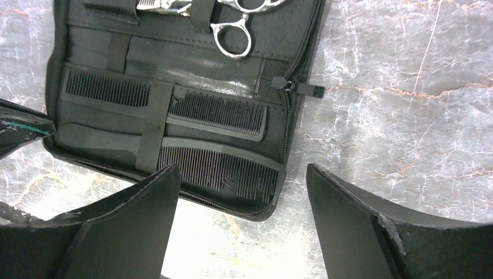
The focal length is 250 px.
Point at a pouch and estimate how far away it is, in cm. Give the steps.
Location: (158, 104)
Opposite edges: (183, 198), (184, 17)
Span in pixels = √((184 − 183)² + (198 − 17)²) = 181 px
Physical span ≈ 14.4 cm
Depth = focal length × physical span / span in pixels = 250 × 14.4 / 181 = 19.9 cm
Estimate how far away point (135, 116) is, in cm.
21.0
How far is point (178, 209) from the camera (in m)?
0.218
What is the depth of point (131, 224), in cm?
8.6
